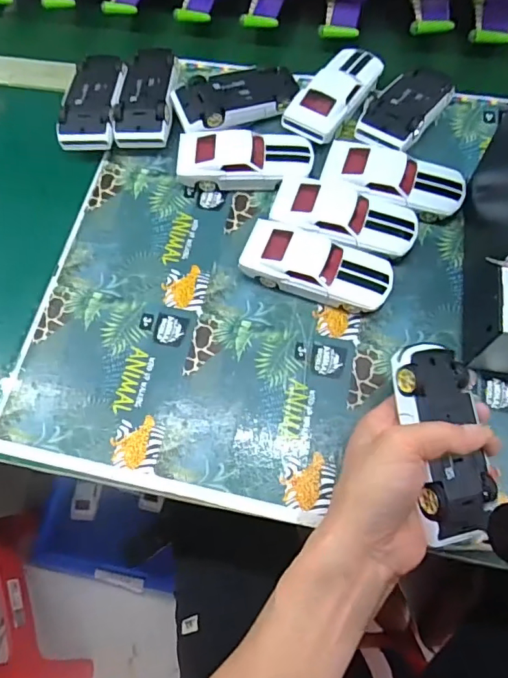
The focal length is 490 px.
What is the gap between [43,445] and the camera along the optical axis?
1.316ft

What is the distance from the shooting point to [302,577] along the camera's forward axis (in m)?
0.298

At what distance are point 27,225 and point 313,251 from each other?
0.282 m

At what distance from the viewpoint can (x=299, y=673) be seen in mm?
287

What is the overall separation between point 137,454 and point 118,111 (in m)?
0.331

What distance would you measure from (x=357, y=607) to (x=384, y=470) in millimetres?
83

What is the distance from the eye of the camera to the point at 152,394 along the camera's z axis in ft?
1.358

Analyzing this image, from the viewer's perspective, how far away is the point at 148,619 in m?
0.980

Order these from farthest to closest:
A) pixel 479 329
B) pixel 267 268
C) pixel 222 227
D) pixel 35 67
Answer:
pixel 35 67
pixel 222 227
pixel 267 268
pixel 479 329

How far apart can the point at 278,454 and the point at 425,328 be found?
16.7 cm

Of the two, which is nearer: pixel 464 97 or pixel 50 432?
pixel 50 432

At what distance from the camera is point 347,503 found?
11.67 inches

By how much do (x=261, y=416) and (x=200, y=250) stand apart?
169mm

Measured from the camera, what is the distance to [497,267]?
35.1cm

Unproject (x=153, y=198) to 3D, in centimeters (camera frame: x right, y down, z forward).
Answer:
(-10.0, -14.1, 48.8)

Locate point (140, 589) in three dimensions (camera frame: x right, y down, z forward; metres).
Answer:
(-0.226, 0.502, 0.981)

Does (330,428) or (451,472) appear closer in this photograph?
(451,472)

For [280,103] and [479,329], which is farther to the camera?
[280,103]

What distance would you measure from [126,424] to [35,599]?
31.01 inches

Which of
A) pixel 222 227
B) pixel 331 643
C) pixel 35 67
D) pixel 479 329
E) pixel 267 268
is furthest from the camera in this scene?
pixel 35 67

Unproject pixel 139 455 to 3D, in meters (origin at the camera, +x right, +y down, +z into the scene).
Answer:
(-0.092, 0.094, 0.395)

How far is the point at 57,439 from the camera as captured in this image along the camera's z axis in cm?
40.2

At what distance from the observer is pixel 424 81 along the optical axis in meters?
0.492
